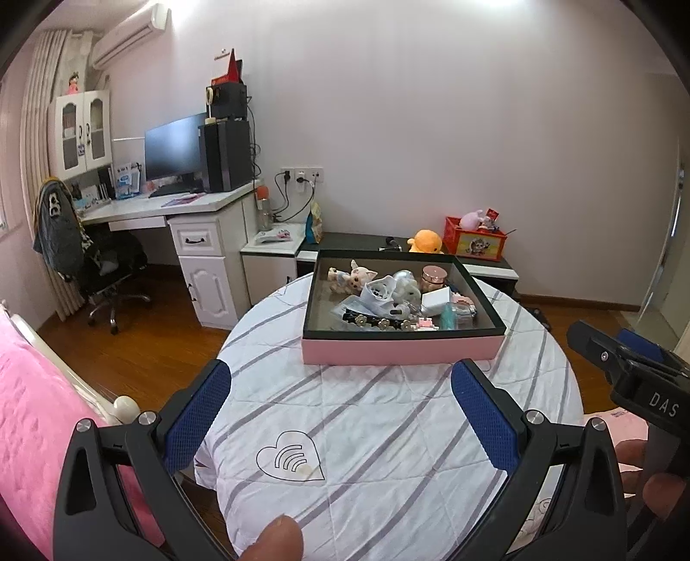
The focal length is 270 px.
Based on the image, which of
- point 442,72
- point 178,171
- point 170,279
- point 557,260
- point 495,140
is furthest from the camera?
point 170,279

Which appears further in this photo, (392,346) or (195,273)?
(195,273)

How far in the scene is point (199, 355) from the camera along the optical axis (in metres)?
1.240

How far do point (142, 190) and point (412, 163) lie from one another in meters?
1.920

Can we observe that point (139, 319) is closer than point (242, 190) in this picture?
No

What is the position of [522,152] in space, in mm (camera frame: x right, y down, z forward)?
(1106, -788, 1171)

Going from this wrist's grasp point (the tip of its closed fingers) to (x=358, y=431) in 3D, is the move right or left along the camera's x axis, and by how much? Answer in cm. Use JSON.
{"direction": "right", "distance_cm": 2.1}

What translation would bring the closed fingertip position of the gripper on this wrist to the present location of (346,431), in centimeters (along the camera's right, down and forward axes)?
(0.9, 12.5, 12.7)

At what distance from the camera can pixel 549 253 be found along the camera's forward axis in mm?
1452

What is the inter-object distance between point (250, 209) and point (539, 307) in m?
2.115

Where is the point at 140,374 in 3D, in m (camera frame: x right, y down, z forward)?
(-1.053, 0.479, 1.061)

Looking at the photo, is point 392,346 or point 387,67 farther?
point 387,67

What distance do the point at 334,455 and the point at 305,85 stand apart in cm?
158.6

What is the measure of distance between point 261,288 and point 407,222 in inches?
36.17

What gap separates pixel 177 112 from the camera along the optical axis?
1.262 metres

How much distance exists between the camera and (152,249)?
1860mm

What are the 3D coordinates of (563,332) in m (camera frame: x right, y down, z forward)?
(1.594, 0.343, 1.354)

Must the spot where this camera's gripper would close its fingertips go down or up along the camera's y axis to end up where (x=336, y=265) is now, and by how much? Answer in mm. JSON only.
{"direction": "up", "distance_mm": 71}

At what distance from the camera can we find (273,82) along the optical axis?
1159 millimetres

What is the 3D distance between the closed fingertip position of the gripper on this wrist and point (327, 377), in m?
0.211

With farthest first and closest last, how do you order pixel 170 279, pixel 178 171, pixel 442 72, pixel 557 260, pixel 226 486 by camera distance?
1. pixel 170 279
2. pixel 557 260
3. pixel 178 171
4. pixel 442 72
5. pixel 226 486

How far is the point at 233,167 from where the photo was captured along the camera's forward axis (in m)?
1.185

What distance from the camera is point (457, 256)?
1350 millimetres

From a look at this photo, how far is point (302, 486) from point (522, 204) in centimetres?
179.2

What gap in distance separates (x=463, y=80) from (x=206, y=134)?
1.394m

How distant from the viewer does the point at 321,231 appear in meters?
1.485

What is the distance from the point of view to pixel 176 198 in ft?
3.936
